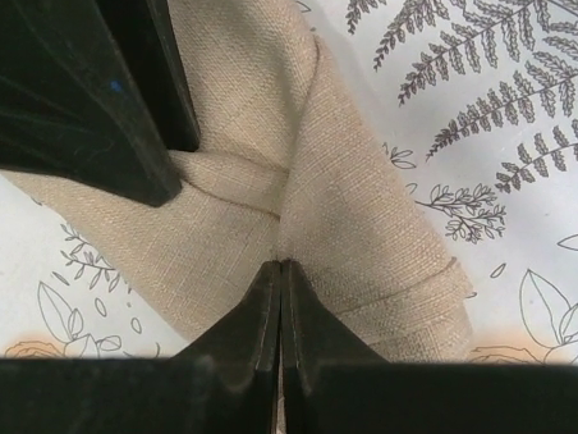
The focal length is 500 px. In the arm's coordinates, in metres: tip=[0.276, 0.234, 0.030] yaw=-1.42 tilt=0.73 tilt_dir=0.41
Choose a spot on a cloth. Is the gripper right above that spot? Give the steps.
Cloth: at (290, 178)
Where the gripper would land: (294, 258)
Offset right in the image ~ 0.004 m
Offset up in the image ~ 0.029 m
Image right, in the arm's axes = (cos(yaw), sin(yaw)) = (cos(-1.42), sin(-1.42)) = (0.150, -0.989)
Image up, in the arm's axes = (-sin(yaw), cos(yaw)) = (0.989, 0.150)
Move = offset right * image right + offset up * image up = 0.004 * (0.150, -0.989) + 0.029 * (0.989, 0.150) = (0.029, 0.000) m
Goal = tip + move = (0.276, 0.234) + (0.029, 0.000) = (0.305, 0.234) m
Distance to move = sqrt(0.029**2 + 0.000**2) = 0.029 m
Lined up (within 0.02 m)? 0.029 >= 0.02, so no
